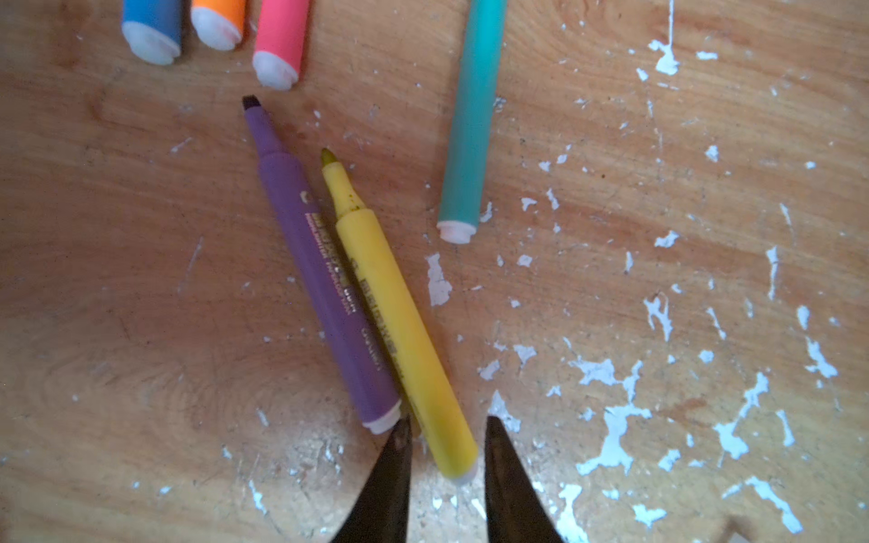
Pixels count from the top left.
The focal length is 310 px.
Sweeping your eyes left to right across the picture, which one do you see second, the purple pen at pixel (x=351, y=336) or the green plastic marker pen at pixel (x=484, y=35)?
The green plastic marker pen.
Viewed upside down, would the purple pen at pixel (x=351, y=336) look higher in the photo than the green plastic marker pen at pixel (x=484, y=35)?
Yes.
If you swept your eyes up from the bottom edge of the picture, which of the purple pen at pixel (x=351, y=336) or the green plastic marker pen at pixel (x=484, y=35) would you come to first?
The purple pen.
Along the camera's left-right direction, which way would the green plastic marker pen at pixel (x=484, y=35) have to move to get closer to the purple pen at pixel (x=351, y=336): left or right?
Left.
